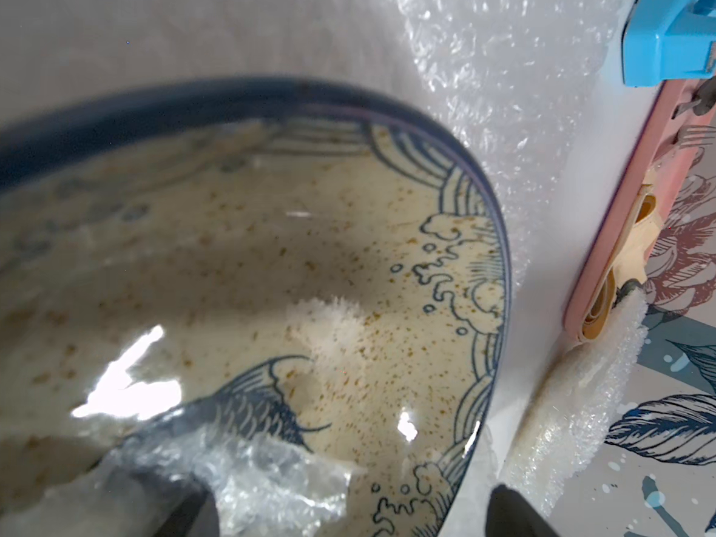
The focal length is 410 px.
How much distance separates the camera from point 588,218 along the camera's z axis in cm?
29.6

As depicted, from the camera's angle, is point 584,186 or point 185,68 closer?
point 185,68

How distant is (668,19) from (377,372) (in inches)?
9.24

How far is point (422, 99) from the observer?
0.359 ft

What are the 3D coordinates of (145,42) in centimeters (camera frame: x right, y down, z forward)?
(-3.1, -3.1, 5.9)

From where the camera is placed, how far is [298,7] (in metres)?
0.075

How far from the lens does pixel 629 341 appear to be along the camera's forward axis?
40.1cm

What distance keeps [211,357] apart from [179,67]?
0.177ft

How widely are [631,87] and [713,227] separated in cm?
46.5

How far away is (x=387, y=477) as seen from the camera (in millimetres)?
144

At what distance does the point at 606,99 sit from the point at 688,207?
1.671 feet

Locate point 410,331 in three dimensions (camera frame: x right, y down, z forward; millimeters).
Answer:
(17, 20, 137)

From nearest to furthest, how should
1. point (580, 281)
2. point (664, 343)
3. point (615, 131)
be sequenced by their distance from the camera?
point (615, 131), point (580, 281), point (664, 343)

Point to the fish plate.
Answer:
[272,273]

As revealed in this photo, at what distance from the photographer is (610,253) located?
0.336m

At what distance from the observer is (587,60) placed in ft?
0.614

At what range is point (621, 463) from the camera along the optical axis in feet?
2.119

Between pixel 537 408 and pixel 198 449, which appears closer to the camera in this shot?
pixel 198 449
